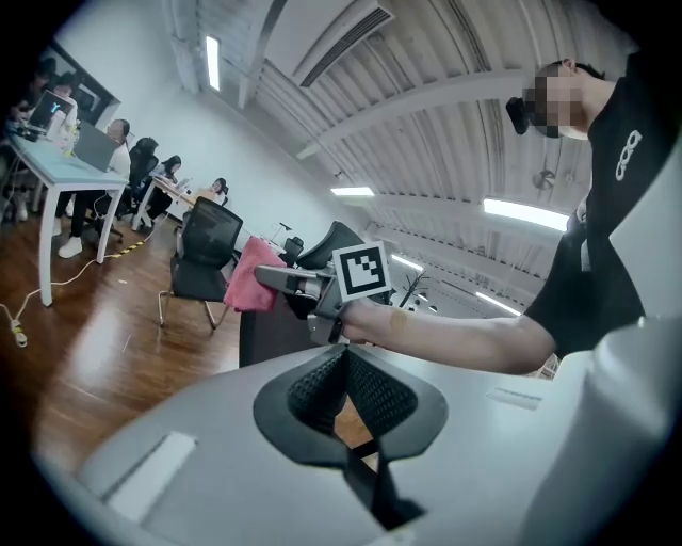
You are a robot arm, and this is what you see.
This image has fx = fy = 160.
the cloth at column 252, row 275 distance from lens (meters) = 0.2
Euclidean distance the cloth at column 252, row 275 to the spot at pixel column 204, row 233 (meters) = 1.4
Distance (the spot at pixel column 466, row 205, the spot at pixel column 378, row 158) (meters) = 1.6
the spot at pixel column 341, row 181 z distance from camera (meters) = 3.8
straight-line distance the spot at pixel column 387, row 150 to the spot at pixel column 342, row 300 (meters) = 2.8
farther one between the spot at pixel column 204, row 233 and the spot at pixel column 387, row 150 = spot at pixel column 387, row 150
